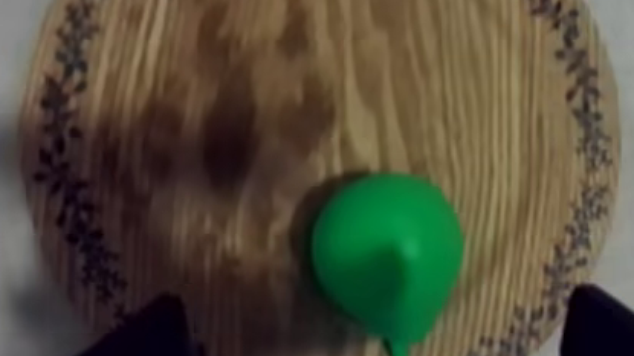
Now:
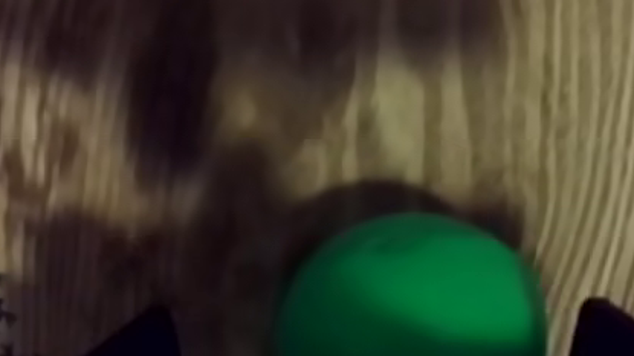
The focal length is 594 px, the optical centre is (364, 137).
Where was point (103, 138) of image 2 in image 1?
[188, 160]
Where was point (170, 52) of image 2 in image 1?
[228, 108]
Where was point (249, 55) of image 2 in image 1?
[275, 107]
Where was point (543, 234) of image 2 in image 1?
[456, 196]
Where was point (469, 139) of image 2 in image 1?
[404, 144]
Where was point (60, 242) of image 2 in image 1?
[160, 228]
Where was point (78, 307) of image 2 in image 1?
[172, 271]
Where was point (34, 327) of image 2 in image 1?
[140, 289]
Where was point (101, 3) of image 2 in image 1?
[183, 81]
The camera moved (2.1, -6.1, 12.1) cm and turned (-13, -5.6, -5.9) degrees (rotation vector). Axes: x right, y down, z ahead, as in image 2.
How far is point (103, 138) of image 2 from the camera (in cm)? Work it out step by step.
In image 1: (188, 160)
Lens distortion: too large to triangulate
Estimated depth ≈ 16.4 cm
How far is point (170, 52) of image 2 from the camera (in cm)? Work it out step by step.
In image 1: (228, 108)
Lens distortion: too large to triangulate
Estimated depth ≈ 16.4 cm
